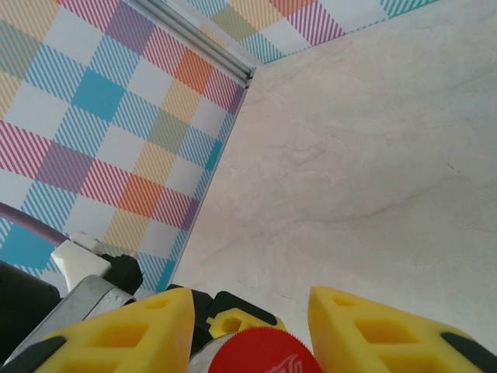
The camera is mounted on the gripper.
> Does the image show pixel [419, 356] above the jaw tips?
nope
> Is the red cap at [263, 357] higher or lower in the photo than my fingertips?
lower
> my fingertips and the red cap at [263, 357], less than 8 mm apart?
nope
